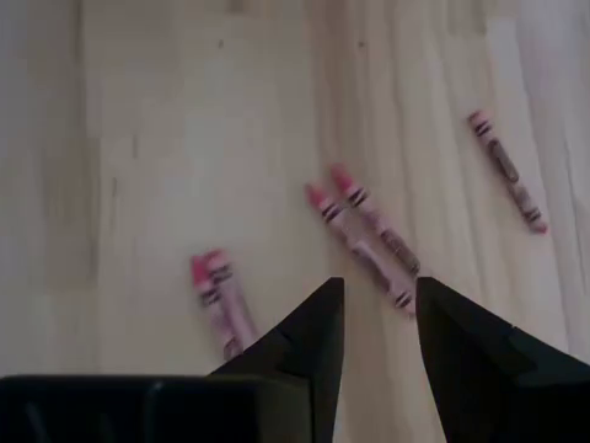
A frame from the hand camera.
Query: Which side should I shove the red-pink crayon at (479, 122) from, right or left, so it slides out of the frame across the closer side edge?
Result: left
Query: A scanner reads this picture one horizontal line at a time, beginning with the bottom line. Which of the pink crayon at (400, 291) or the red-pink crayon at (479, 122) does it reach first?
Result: the pink crayon
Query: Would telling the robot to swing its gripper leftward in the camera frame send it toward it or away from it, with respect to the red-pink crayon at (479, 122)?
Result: away from it
